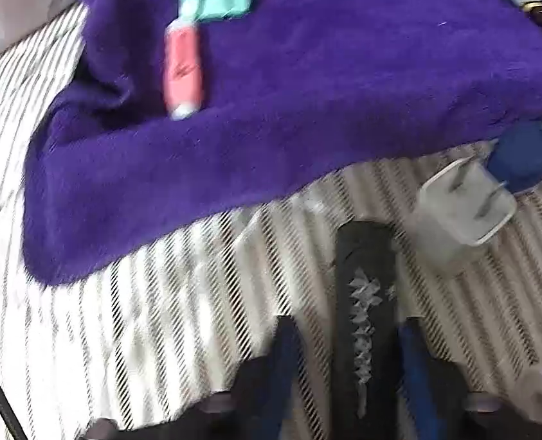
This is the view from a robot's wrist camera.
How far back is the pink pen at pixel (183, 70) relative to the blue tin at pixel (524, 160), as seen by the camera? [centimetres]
6.4 cm
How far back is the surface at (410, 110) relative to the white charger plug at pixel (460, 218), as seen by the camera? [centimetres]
2.1 cm
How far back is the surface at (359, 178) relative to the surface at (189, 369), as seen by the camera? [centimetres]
2.7 cm
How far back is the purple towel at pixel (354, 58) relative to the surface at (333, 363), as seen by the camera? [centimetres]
7.4 cm
